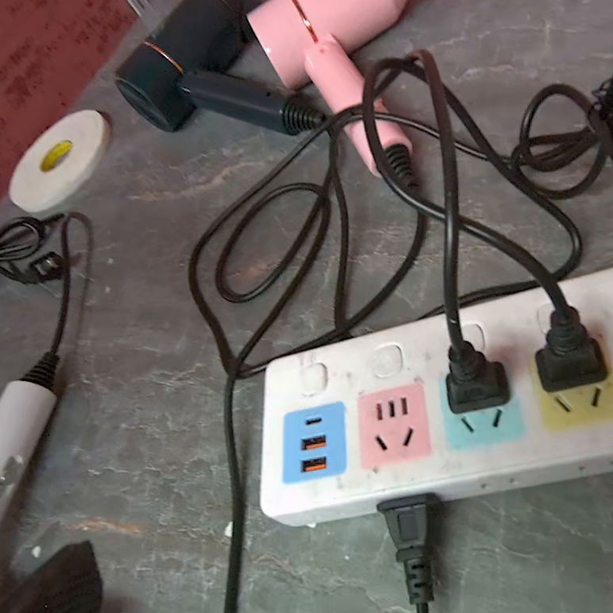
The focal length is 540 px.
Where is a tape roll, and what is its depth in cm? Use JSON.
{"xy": [59, 162], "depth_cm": 57.3}
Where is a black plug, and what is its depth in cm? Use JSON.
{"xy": [573, 365], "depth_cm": 22.0}
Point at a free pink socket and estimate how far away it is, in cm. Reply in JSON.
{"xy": [393, 411], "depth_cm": 25.8}
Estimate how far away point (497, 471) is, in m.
0.226
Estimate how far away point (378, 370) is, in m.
0.271
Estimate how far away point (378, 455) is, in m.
0.249
